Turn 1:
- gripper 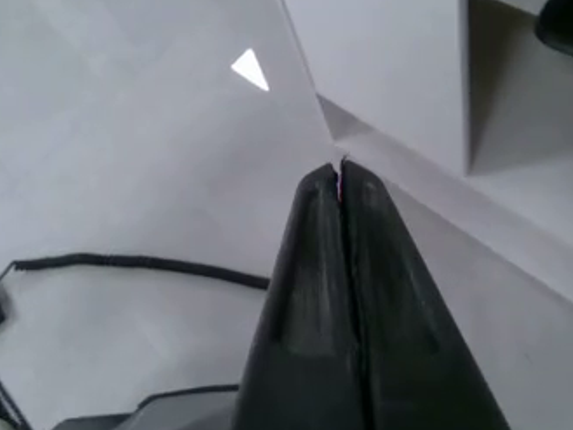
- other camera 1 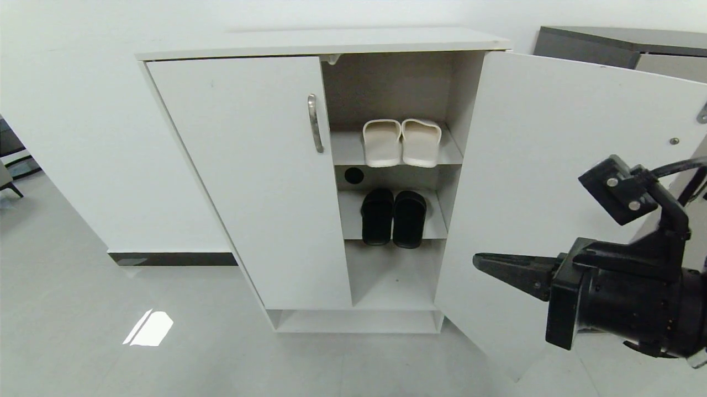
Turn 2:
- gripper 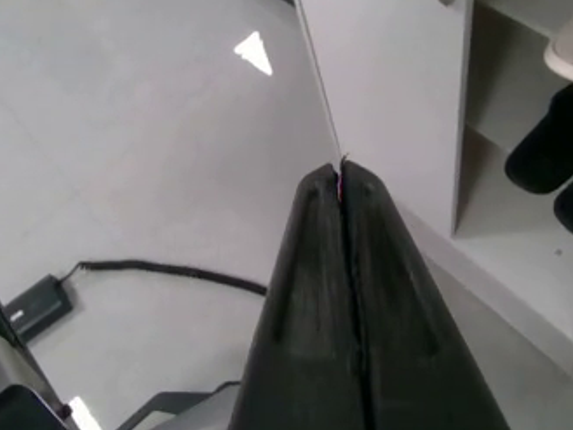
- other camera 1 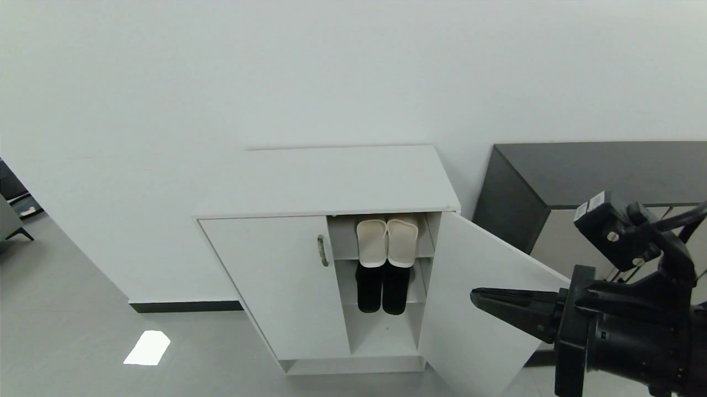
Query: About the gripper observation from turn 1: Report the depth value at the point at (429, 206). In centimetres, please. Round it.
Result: 84
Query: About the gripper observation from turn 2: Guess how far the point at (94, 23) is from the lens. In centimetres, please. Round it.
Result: 158
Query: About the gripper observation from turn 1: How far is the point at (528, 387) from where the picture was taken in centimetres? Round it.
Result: 69
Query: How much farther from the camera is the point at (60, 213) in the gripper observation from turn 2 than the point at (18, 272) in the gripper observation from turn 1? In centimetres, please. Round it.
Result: 30
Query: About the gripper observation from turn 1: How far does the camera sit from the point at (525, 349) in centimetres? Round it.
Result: 72
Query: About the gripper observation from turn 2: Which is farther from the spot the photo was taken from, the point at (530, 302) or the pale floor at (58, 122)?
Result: pale floor at (58, 122)
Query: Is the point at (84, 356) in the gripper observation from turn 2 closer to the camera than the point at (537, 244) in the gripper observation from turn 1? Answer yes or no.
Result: no
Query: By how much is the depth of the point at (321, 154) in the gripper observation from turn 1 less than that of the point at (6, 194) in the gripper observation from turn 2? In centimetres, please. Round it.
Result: 42
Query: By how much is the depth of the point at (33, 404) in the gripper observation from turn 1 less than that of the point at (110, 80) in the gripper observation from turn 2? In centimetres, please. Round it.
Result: 58
